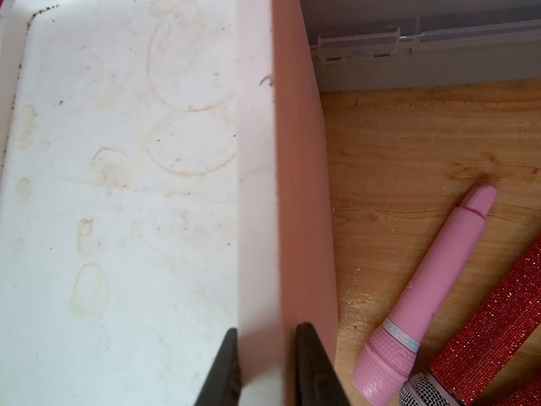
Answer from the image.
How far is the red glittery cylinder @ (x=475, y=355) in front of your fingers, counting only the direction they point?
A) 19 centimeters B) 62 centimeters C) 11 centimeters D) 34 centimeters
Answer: C
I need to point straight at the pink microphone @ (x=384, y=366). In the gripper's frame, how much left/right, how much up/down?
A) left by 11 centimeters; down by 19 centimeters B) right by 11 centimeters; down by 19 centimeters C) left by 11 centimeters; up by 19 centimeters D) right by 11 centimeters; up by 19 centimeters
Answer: B
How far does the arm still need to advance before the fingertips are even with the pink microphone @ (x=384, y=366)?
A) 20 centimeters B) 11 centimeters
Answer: B
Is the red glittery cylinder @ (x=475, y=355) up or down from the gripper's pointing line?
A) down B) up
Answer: A
